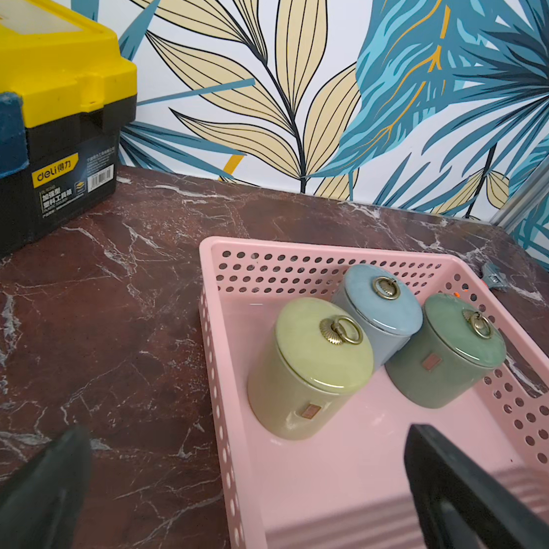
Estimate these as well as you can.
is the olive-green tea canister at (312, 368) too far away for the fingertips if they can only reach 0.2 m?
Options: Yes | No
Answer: No
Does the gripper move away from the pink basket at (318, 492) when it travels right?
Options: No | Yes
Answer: No
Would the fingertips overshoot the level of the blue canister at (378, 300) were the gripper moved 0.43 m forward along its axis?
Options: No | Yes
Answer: Yes
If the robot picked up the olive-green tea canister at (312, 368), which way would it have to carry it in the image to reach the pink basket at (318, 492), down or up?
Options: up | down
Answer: down
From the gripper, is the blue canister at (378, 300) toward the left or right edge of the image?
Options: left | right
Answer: right
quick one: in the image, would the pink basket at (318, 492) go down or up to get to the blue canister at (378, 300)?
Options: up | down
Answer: up
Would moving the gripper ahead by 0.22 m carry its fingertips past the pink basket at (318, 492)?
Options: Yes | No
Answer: Yes
